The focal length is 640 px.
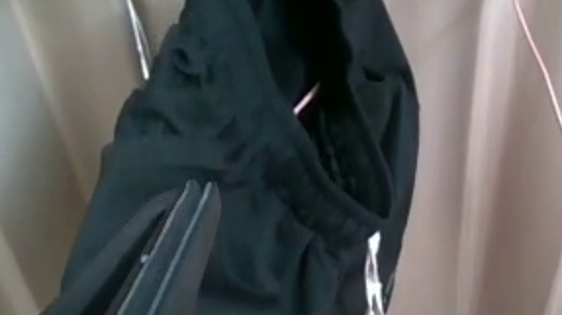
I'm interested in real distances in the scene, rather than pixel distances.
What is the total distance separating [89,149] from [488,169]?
1.771ft

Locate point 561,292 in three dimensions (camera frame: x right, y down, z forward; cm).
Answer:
(58.0, 27.8, 125.5)

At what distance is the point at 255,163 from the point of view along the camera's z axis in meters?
0.417

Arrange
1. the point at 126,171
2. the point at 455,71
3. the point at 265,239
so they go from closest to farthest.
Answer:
1. the point at 126,171
2. the point at 265,239
3. the point at 455,71

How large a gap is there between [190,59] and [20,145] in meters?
0.426

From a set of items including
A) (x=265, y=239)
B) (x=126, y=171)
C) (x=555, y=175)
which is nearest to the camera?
(x=126, y=171)

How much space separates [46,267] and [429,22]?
0.543 metres

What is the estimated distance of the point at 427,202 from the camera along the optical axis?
968mm

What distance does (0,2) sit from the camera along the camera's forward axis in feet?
2.195

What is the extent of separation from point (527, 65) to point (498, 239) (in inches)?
13.32

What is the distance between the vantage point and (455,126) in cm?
87.7

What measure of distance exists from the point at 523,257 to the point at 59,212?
77.9 cm

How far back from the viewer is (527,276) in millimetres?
1156

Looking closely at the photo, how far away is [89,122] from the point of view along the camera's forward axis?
2.486 ft

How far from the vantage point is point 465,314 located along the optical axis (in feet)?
3.605

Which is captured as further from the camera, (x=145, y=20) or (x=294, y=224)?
(x=145, y=20)

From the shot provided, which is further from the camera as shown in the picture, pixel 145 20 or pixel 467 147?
pixel 467 147

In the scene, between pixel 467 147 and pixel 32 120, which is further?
pixel 467 147

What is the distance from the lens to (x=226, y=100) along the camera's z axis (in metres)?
0.384

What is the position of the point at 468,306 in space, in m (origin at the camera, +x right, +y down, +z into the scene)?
(0.332, 0.263, 1.097)

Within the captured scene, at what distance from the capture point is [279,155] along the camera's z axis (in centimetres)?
42.5

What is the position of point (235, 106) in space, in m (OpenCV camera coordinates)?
(-0.025, -0.029, 0.393)

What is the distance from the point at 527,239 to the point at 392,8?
1.757ft
